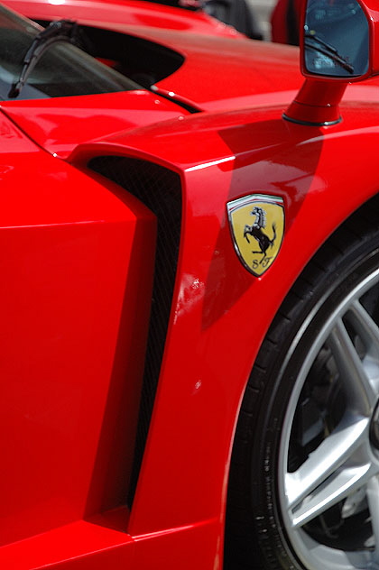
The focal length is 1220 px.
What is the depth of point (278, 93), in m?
2.309
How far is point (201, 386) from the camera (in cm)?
184.9
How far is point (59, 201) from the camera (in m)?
1.751
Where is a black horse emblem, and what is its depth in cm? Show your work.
Location: (259, 232)
Opposite edges: (255, 206), (262, 262)
Size in the image = √((262 − 255)² + (262 − 206)²) = 56 px
True size ≈ 8.6 cm
Depth = focal length × true size / size in the image = 1220 × 8.6 / 56 = 187.4 cm
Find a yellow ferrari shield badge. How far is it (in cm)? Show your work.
Location: (257, 230)
Opposite edges: (256, 194), (258, 276)
Size in the image = √((258 − 256)² + (276 − 194)²) = 82 px
True size ≈ 12.4 cm
Depth = focal length × true size / size in the image = 1220 × 12.4 / 82 = 184.5 cm
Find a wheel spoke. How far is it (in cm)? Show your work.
Location: (325, 461)
Opposite edges: (287, 498), (367, 419)
Size in the image = √((367 − 287)² + (498 − 419)²) = 112 px
True size ≈ 19.5 cm
Depth = focal length × true size / size in the image = 1220 × 19.5 / 112 = 212.4 cm
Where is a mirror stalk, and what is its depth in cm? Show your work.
Location: (317, 103)
Opposite edges: (287, 119), (346, 86)
Size in the image = √((346 − 287)² + (119 − 86)²) = 68 px
True size ≈ 10.8 cm
Depth = focal length × true size / size in the image = 1220 × 10.8 / 68 = 193.8 cm
